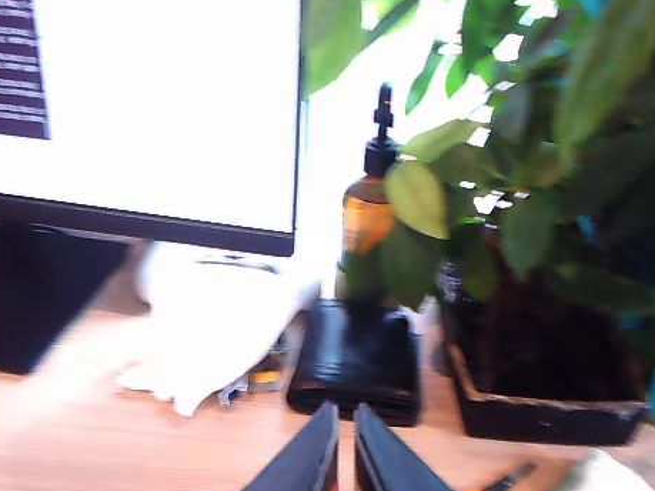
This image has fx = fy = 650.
Q: What's the as-the-crow-flies distance from the amber bottle seen at (367,206) to the black case seen at (356,358)? Use millimetres.
A: 116 mm
Q: Where along the depth axis is the black case seen at (356,358), counting from the camera? Use millimetres.
A: 471 mm
Q: Could you work out the distance between the spot at pixel (96,154) and the spot at pixel (286,106)? Use millimetres.
A: 129 mm
Q: At what distance from the camera does the amber bottle seen at (367,206) appear? Use millimetres.
A: 496 mm
Q: Looking at this photo, what's the depth of the spot at pixel (510,460)? Use millimetres.
A: 428 mm
